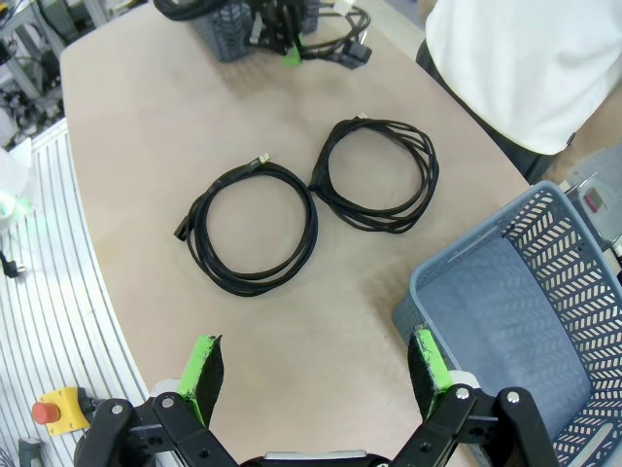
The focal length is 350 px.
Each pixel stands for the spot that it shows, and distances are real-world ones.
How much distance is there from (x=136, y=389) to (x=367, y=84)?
0.618 meters

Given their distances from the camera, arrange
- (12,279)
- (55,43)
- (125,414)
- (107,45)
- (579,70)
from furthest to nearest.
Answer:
(55,43)
(107,45)
(12,279)
(579,70)
(125,414)

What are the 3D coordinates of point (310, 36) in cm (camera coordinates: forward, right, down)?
(58.0, -0.2, -37.9)

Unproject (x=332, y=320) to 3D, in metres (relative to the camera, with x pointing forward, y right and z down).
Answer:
(0.398, 0.024, 0.092)

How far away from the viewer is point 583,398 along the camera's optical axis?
0.348m

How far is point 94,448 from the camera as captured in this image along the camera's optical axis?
6.6cm

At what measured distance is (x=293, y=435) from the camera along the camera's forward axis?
13.79 inches

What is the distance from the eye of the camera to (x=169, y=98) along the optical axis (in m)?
0.523

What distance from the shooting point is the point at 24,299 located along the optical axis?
21.16 inches

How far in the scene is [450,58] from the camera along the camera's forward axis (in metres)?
0.485

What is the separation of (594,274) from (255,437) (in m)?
0.429

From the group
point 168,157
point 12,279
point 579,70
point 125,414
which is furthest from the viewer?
point 12,279

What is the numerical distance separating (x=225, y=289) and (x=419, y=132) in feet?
1.092

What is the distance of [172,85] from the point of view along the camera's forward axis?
0.535 metres

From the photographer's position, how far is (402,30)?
1.897 metres

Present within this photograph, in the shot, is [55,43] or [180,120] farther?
[55,43]

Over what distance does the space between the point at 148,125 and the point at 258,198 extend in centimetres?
23.8

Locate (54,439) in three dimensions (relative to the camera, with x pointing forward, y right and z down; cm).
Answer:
(43.6, -46.2, 35.7)

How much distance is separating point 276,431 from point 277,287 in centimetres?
16.8

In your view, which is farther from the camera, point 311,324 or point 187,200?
point 187,200

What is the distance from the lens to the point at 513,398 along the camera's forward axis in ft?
0.276

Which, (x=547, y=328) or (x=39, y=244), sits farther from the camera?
(x=39, y=244)

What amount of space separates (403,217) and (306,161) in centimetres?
15.2
